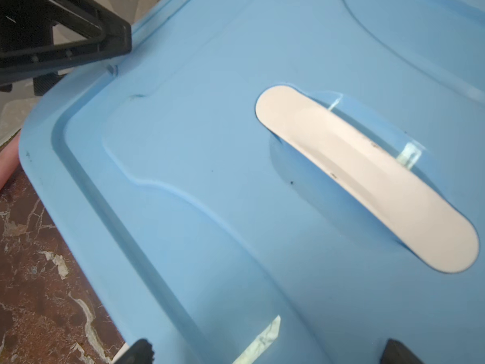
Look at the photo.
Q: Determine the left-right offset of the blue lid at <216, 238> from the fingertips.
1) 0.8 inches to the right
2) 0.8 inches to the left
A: 2) 0.8 inches to the left
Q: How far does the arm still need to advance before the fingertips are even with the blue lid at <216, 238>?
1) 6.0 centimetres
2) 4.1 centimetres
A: 2) 4.1 centimetres
